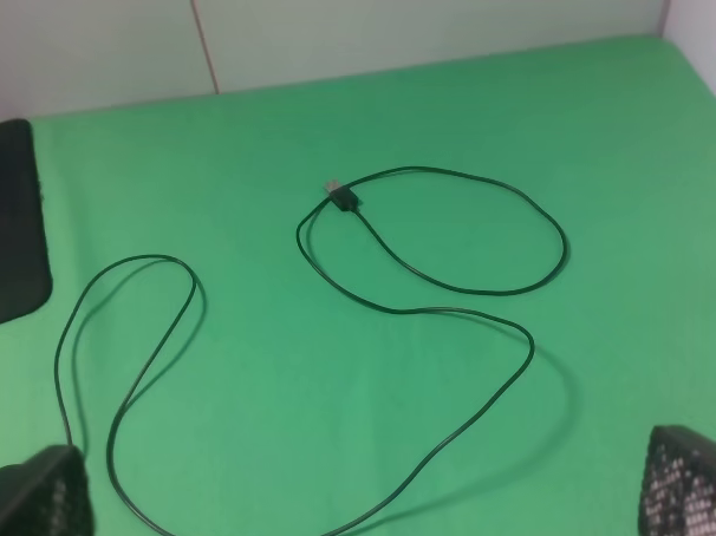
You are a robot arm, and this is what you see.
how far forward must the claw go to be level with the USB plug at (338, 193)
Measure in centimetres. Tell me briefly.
About 40.8 cm.
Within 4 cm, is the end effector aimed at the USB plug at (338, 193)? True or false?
False.
